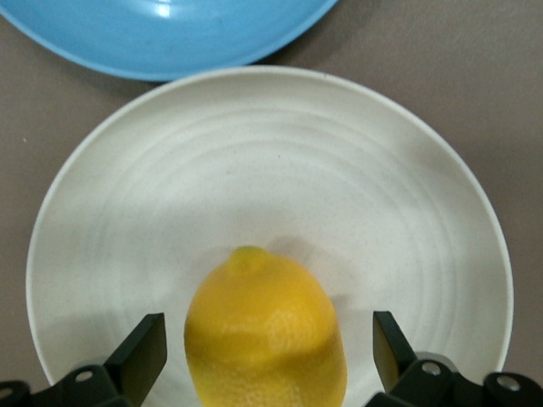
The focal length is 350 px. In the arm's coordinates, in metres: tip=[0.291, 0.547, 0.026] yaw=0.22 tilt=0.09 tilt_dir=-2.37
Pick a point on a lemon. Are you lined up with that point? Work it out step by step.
Lemon: pixel (265, 334)
Going straight down, the gripper lands at: (269, 318)
Gap right in the picture: about 0.002 m
Gap up in the picture: about 0.011 m (measured in the arm's xy plane; from this camera angle, the point appears below the landing spot)
Picture right, in the arm's axes = (cos(yaw), sin(yaw)) = (cos(0.22), sin(0.22)) = (0.976, 0.218)
Picture up, in the arm's axes = (-sin(yaw), cos(yaw)) = (-0.218, 0.976)
Move = gap right * picture right + gap up * picture up = 0.002 * (0.976, 0.218) + 0.011 * (-0.218, 0.976) = (0.000, 0.011) m
New position = tip + move = (0.291, 0.547) + (0.000, 0.011) = (0.291, 0.558) m
Distance to move = sqrt(0.000^2 + 0.011^2) = 0.011 m
Lined up (within 0.02 m)? 0.011 < 0.02, so yes
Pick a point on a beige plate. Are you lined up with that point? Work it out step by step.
Beige plate: pixel (272, 179)
Going straight down, the gripper lands at: (269, 318)
Gap right in the picture: about 0.000 m
Gap up in the picture: about 0.063 m
Picture right, in the arm's axes = (cos(yaw), sin(yaw)) = (cos(0.22), sin(0.22)) = (0.976, 0.218)
Picture up, in the arm's axes = (-sin(yaw), cos(yaw)) = (-0.218, 0.976)
Move = gap right * picture right + gap up * picture up = 0.000 * (0.976, 0.218) + 0.063 * (-0.218, 0.976) = (-0.014, 0.061) m
New position = tip + move = (0.291, 0.547) + (-0.014, 0.061) = (0.277, 0.608) m
Distance to move = sqrt((-0.014)^2 + 0.061^2) = 0.063 m
Lined up (within 0.02 m)? 0.063 >= 0.02, so no
